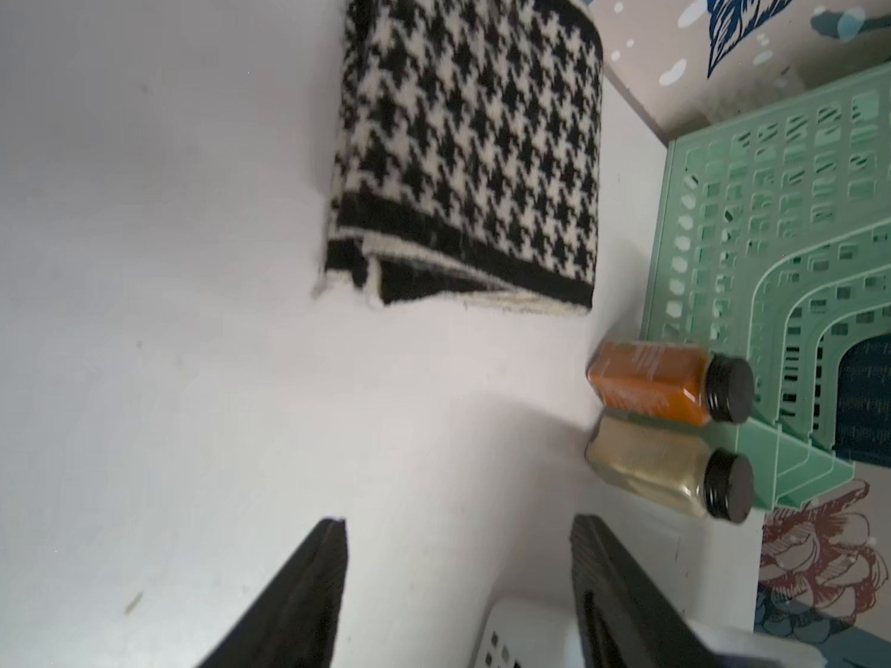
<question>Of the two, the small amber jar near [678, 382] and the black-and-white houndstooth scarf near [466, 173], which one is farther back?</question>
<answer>The small amber jar</answer>
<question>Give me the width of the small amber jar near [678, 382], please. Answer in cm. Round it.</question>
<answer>5 centimeters</answer>
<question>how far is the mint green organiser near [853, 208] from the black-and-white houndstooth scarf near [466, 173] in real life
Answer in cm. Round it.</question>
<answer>29 centimeters</answer>
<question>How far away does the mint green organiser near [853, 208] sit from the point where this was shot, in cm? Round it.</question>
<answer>29 centimeters</answer>
